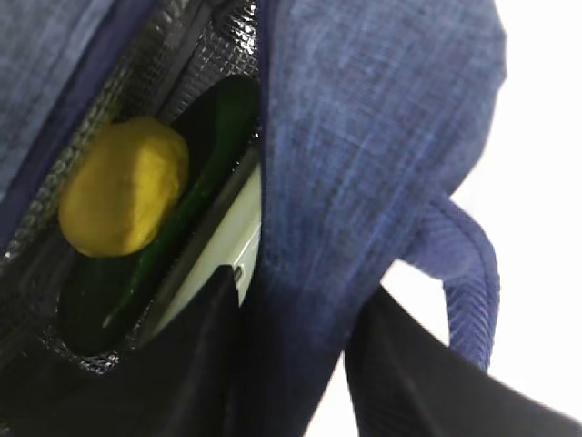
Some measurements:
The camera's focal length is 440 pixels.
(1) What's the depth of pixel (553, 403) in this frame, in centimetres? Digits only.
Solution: 28.2
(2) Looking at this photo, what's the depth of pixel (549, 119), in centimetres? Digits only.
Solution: 27.3
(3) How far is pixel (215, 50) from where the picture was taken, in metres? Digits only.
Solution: 0.271
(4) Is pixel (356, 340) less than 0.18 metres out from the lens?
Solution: Yep.
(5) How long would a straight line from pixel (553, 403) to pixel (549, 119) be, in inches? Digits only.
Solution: 7.0
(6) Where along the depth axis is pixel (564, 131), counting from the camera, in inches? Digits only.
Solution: 10.8
